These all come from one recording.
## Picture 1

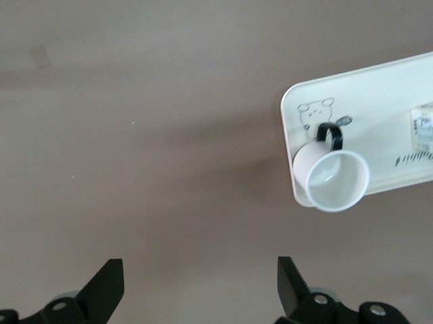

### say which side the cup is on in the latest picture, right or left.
right

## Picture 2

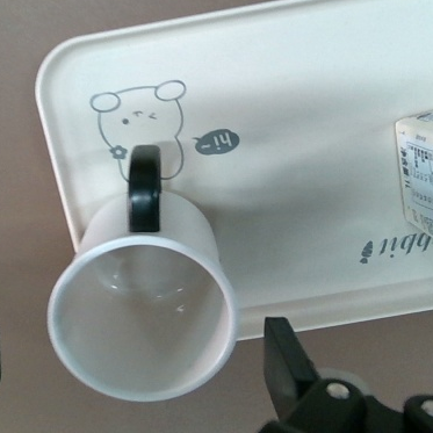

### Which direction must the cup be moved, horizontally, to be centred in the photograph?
right

